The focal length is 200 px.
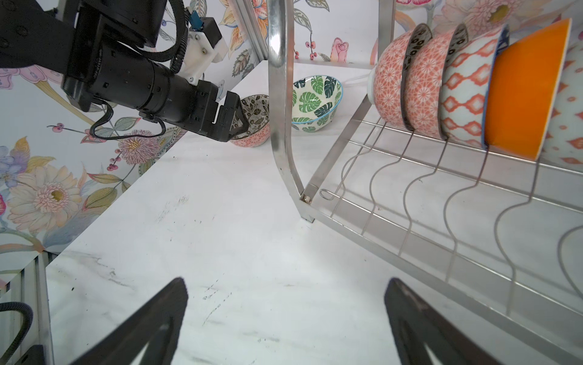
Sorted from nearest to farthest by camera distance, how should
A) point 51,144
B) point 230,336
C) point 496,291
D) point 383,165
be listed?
point 496,291 < point 230,336 < point 383,165 < point 51,144

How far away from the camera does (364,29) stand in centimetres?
44.3

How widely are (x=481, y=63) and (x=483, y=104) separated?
3.4cm

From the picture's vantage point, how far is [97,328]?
0.984ft

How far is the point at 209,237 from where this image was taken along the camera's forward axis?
33.0 cm

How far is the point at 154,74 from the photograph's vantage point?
0.681 ft

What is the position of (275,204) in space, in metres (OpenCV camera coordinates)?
(-0.014, 0.044, 0.327)

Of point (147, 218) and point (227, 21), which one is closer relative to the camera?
point (147, 218)

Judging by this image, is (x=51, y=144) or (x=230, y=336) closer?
(x=230, y=336)

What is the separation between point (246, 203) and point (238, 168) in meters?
0.082

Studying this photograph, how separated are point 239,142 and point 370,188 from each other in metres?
0.237

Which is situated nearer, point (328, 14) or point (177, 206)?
point (177, 206)

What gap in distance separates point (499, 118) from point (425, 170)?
10.0cm

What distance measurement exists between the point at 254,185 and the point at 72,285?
0.366m

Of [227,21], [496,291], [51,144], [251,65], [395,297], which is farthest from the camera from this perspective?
[251,65]

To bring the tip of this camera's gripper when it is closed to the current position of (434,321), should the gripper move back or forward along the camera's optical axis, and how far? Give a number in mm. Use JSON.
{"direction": "back", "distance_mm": 28}

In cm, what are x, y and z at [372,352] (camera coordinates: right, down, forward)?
(8.5, 15.9, 19.6)

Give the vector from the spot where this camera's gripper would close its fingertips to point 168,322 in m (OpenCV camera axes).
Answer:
(-0.048, 0.005, -0.013)

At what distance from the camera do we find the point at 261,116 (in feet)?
1.406

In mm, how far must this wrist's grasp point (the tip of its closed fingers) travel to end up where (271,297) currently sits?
181

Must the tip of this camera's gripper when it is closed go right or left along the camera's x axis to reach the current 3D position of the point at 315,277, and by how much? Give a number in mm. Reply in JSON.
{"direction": "right", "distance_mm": 37}

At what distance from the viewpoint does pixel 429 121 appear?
22.6 centimetres

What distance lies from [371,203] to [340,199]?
0.134 ft

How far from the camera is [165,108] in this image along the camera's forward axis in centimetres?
22.7

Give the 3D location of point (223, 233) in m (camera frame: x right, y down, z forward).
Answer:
(-0.098, 0.087, 0.326)

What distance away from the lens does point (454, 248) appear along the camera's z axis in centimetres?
22.2

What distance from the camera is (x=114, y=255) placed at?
373mm
